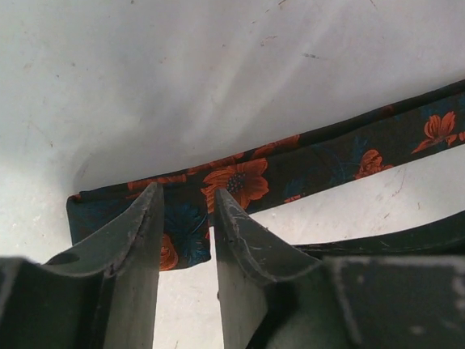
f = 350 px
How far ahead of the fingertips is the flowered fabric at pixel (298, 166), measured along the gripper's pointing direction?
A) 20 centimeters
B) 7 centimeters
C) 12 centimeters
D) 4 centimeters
D
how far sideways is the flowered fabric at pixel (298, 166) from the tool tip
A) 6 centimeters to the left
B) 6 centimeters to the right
B
